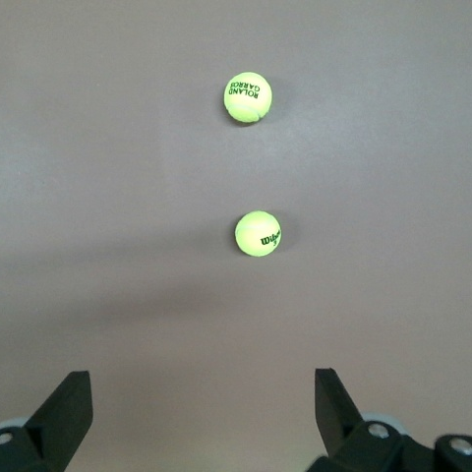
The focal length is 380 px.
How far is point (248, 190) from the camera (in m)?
0.597
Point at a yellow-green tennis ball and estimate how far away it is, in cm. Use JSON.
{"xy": [249, 92], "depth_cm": 51.3}
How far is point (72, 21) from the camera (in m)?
0.561
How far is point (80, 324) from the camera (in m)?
0.642
